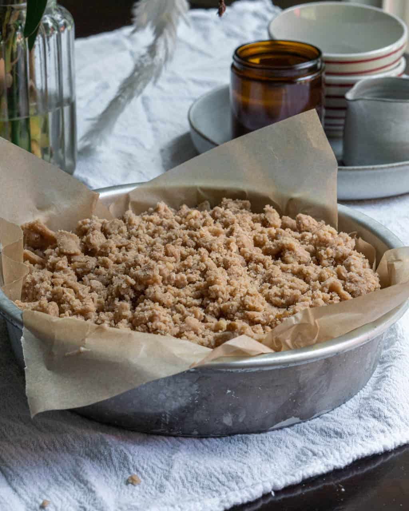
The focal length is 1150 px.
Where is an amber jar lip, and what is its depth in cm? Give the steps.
Location: (281, 45)
Edges: (233, 54), (321, 58)
Apparent size = sqrt((321 - 233)^2 + (58 - 54)^2) = 88 px
Actual size: about 7.0 cm
Distance = focal length * actual size / apparent size = 1150 * 7.0 / 88 = 91.5 cm
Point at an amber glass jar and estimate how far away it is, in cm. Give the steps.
Location: (274, 83)
Edges: (231, 109), (321, 56)
Apparent size = sqrt((321 - 231)^2 + (109 - 56)^2) = 104 px
Actual size: about 8.3 cm
Distance = focal length * actual size / apparent size = 1150 * 8.3 / 104 = 91.8 cm
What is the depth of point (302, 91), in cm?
90.6
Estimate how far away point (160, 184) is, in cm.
81.9
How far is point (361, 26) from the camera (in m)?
1.06
